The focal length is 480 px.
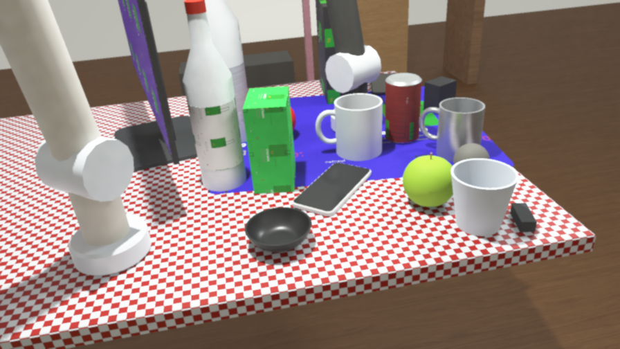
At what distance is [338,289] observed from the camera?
1.997 ft

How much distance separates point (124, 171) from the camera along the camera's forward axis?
0.619 meters

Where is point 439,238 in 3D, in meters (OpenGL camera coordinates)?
(0.177, -0.088, -0.665)

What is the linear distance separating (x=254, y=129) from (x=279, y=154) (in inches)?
2.23

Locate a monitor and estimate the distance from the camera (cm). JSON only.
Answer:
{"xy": [149, 133], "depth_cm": 103.3}

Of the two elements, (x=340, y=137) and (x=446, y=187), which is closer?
(x=446, y=187)

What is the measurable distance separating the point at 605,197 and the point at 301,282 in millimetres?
2072

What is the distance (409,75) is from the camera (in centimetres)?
90.8

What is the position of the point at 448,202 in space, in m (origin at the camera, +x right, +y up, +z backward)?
(0.212, -0.043, -0.743)

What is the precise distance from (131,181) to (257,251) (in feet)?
1.088

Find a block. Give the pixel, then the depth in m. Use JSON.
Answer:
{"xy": [439, 91], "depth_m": 1.021}

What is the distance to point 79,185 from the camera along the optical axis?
57.1 centimetres

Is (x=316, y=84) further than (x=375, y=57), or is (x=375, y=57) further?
(x=316, y=84)

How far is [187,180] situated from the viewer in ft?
2.817

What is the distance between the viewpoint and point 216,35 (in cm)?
87.5

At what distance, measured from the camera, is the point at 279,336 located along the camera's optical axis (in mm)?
1594

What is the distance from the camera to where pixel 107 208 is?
623 mm

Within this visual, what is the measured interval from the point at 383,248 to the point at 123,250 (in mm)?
343

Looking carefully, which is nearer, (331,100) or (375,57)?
(375,57)

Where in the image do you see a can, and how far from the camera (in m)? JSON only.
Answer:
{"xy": [403, 108], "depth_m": 0.891}

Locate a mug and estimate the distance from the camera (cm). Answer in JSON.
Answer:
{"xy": [356, 127], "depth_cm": 85.0}
